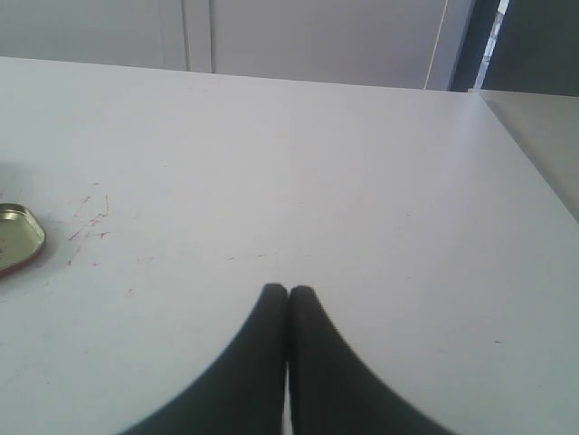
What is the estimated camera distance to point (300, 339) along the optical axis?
92mm

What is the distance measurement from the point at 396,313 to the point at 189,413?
28.1 centimetres

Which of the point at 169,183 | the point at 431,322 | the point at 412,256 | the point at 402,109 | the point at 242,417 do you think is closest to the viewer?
the point at 242,417

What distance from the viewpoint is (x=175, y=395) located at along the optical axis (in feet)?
0.87

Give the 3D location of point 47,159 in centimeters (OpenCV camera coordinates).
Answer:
(-25.6, -4.0, 47.9)

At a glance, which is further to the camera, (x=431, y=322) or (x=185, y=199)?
(x=185, y=199)

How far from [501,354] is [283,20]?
79.8 cm

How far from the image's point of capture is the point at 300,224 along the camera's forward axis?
1.321ft

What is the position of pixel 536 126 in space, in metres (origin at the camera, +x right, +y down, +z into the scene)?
(0.330, -0.094, 0.598)

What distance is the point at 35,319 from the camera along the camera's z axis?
1.012ft

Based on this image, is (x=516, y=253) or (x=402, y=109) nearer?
(x=516, y=253)

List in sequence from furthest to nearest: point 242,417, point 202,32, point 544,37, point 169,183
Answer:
1. point 202,32
2. point 544,37
3. point 169,183
4. point 242,417

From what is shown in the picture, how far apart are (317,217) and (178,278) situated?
0.14 metres

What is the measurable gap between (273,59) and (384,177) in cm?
59.1

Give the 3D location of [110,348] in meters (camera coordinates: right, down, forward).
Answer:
(-0.115, 0.098, 0.291)

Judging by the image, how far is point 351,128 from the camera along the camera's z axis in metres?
0.57

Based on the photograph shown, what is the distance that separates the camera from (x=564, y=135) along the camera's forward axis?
1.895 feet

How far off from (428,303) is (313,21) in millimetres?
732

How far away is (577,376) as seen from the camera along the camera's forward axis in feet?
0.94

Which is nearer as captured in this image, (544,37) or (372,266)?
(372,266)

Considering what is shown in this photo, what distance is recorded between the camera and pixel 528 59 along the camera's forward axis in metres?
0.81

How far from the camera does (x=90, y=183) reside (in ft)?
1.46

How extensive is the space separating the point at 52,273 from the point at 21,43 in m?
0.86
